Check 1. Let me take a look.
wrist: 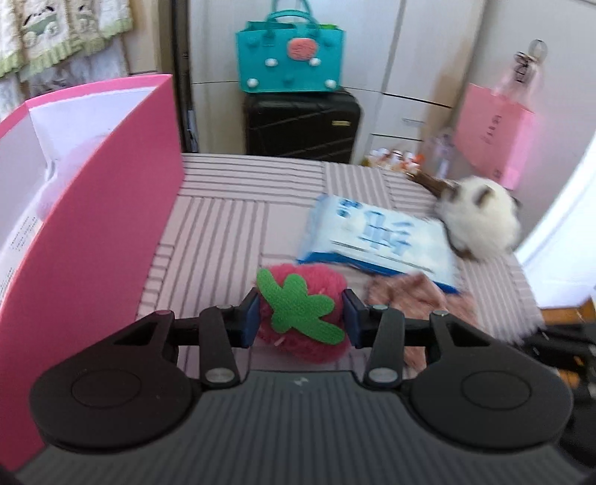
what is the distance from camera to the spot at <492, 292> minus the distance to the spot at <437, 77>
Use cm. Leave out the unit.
-63.7
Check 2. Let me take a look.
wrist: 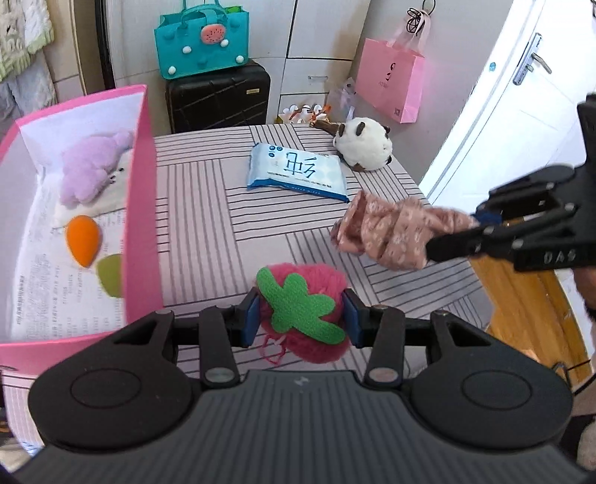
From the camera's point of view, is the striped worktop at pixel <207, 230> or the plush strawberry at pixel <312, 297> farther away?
striped worktop
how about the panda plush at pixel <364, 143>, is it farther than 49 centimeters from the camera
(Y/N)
N
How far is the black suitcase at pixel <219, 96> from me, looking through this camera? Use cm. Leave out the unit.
76.5
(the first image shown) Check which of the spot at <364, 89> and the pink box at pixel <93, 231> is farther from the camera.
spot at <364, 89>
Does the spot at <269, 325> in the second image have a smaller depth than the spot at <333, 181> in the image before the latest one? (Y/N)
Y
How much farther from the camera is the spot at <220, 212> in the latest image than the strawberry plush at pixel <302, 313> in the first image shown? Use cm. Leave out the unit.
16.2
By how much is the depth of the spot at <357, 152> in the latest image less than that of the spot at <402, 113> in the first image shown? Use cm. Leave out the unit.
61.6
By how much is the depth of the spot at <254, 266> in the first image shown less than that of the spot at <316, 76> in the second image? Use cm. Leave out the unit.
87.4
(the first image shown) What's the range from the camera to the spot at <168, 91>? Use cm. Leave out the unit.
17.8
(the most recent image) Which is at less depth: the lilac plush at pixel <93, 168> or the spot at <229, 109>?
lilac plush at pixel <93, 168>
